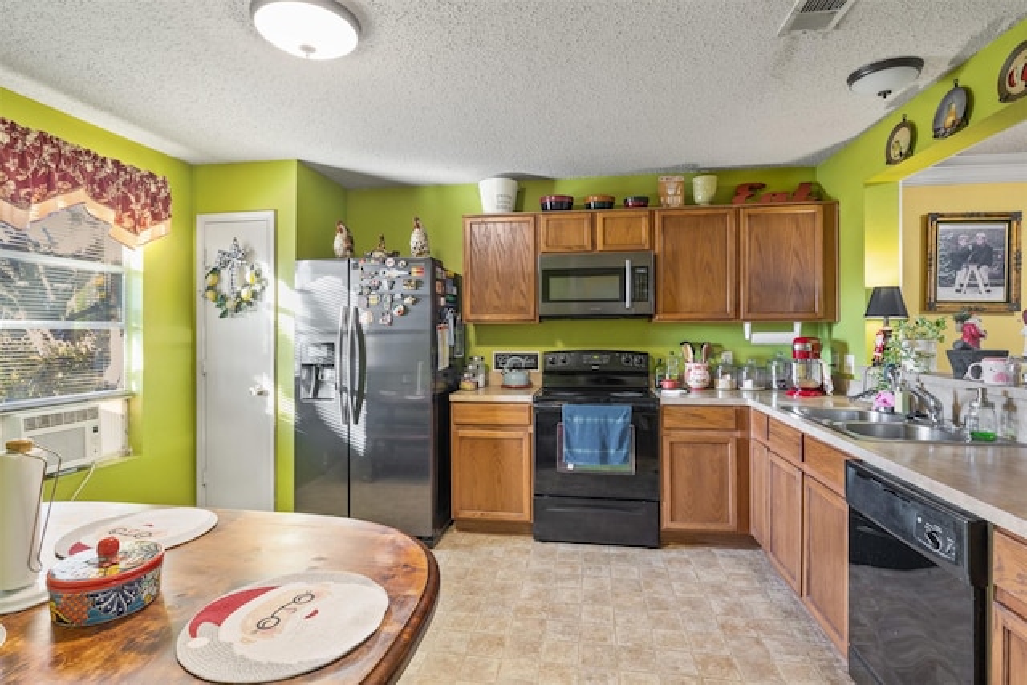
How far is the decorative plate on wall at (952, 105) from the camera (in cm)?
209.8
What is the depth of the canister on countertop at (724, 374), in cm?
342.0
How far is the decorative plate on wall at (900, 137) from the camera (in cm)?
245.0
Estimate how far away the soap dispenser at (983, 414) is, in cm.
184.4
